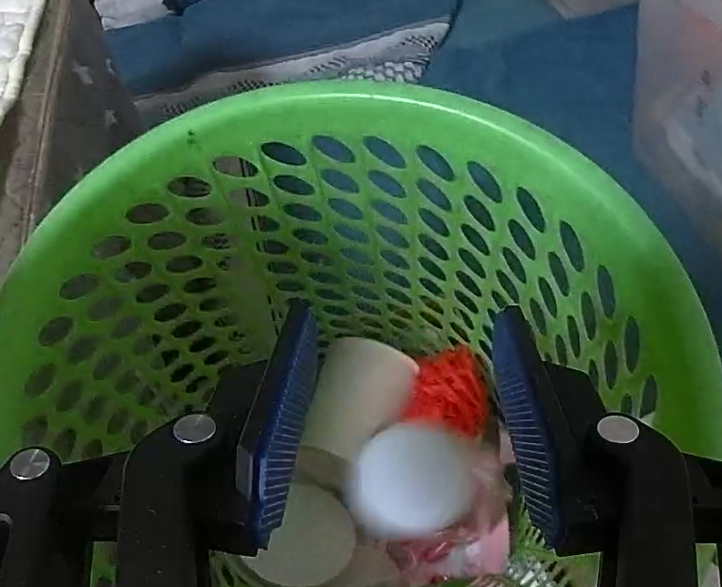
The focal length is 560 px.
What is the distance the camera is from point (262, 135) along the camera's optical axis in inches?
9.40

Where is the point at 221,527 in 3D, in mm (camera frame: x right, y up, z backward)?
(-20, -33, -72)

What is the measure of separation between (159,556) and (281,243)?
244 mm

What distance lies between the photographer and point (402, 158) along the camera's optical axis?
241 mm

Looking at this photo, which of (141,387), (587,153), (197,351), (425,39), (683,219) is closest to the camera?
(141,387)

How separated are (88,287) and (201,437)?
180 millimetres

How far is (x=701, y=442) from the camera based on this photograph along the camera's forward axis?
0.145 metres

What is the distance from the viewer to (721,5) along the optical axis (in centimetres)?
30.0

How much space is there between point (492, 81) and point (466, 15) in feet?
0.569

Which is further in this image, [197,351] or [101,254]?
[197,351]

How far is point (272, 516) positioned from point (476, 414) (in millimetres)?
265

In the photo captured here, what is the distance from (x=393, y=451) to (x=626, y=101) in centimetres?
57.2

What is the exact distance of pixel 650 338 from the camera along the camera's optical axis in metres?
0.174

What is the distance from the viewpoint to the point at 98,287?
237mm

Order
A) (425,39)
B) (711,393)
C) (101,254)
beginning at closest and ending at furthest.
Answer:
(711,393) → (101,254) → (425,39)

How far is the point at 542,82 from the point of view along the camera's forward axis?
2.064 ft

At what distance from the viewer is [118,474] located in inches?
3.18

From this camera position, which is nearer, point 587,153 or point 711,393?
point 711,393

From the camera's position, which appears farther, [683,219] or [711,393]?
[683,219]

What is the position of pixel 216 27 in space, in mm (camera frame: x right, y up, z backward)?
(-256, 442, -862)

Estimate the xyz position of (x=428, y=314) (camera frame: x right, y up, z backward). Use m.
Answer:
(0.041, -0.013, -0.344)

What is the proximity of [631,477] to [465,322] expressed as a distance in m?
0.260

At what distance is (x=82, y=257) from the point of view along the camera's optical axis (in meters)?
0.224
